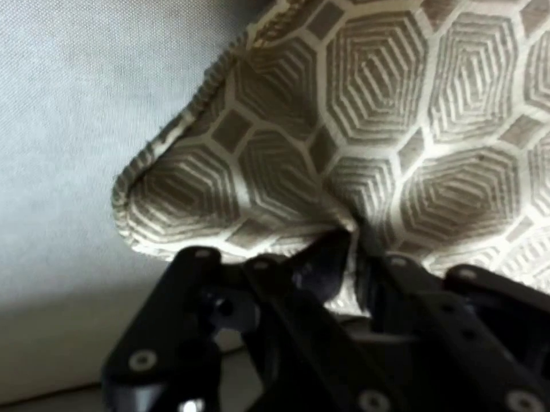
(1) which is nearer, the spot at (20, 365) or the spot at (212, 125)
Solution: spot at (212, 125)
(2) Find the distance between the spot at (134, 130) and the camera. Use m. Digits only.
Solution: 0.276
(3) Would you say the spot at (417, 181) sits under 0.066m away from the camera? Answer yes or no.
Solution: no
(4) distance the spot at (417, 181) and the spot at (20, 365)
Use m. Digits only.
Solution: 0.343
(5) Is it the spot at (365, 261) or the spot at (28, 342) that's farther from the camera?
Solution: spot at (28, 342)
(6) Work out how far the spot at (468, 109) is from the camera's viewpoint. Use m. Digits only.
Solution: 0.147
